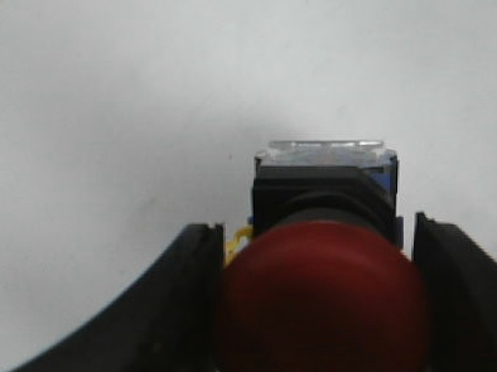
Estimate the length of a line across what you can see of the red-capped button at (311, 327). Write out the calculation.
Actual size ≈ 3.5 cm
Edge pixels: (215, 327), (428, 327)
Size in pixels = 428 − 215 = 213 px
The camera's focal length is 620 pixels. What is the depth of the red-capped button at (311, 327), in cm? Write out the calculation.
Depth = focal length × actual size / size in pixels = 620 × 3.5 / 213 = 10.2 cm
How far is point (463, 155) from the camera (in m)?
0.26
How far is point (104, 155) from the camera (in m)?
0.24
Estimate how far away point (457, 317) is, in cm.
9.6
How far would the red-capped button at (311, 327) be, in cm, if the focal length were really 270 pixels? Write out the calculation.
Depth = focal length × actual size / size in pixels = 270 × 3.5 / 213 = 4.4 cm
